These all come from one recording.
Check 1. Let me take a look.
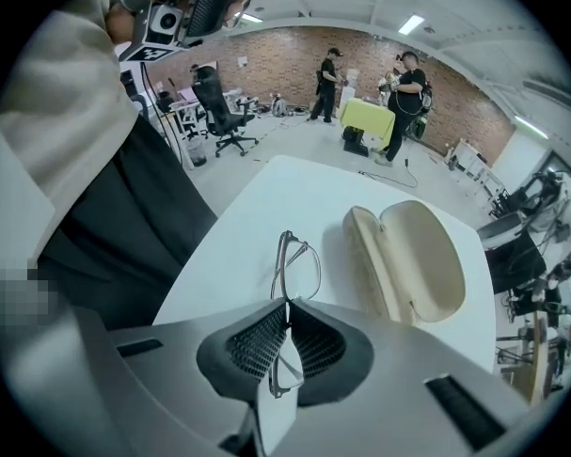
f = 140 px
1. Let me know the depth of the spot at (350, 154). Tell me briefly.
Approximately 1.901 meters.
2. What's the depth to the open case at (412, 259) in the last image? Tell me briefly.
Roughly 0.161 meters from the viewpoint.
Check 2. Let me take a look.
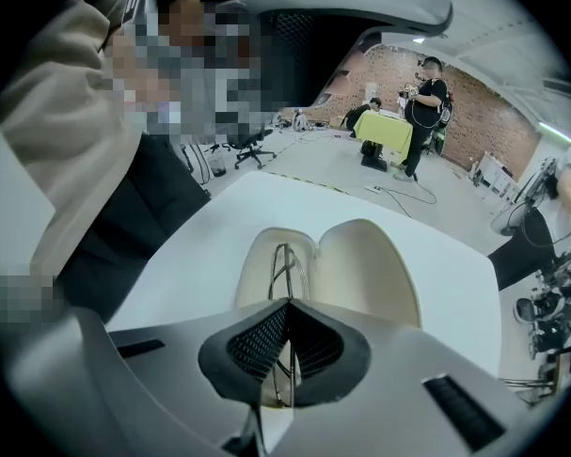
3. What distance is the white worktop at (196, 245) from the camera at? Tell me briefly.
The depth is 0.211 meters.
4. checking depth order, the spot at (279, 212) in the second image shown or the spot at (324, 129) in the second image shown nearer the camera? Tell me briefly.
The spot at (279, 212) in the second image shown is closest.
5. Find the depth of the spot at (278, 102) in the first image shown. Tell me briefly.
Somewhere near 2.735 meters.
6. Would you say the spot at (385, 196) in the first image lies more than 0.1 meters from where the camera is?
yes
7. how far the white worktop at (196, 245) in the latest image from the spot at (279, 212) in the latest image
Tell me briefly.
I'd say 0.151 meters.
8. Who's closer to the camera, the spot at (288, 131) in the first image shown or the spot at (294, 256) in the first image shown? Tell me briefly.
I'd say the spot at (294, 256) in the first image shown.
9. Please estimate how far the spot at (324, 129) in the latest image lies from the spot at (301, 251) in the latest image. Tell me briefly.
approx 4.143 meters
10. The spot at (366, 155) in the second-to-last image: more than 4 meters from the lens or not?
no
